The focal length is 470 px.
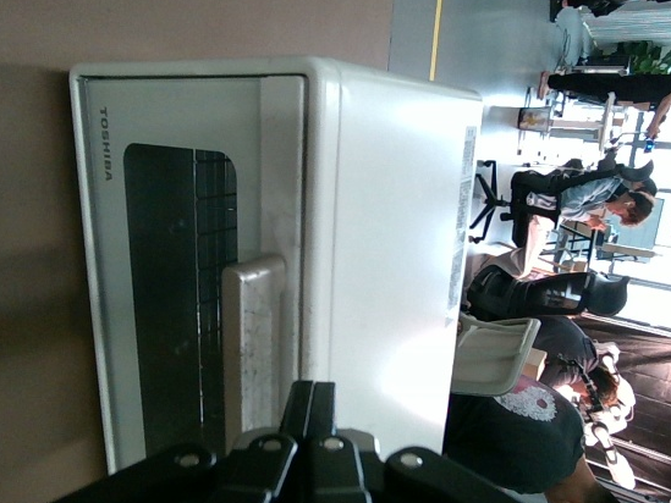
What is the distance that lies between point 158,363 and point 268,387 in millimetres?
112

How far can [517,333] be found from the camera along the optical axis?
1611 millimetres

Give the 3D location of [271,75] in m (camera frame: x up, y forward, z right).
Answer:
(0.072, 0.189, -0.026)

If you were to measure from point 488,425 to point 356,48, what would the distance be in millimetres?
1289

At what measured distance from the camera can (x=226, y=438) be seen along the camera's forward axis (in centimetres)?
21.0

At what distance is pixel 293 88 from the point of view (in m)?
0.183

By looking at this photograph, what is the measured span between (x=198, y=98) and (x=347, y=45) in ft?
1.229

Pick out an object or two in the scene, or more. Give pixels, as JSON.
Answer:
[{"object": "oven door", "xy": [180, 263]}]

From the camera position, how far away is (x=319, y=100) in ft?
0.592

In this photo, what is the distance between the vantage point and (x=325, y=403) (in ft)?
0.438

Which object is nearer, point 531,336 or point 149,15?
point 149,15

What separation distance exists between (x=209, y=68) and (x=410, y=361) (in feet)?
0.691

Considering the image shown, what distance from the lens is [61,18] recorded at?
288mm

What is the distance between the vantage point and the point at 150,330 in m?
0.288

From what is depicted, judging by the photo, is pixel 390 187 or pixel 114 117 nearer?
pixel 390 187

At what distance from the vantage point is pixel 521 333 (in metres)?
1.604

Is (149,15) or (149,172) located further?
(149,15)

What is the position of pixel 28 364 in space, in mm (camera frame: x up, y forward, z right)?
(-73, 312, -199)
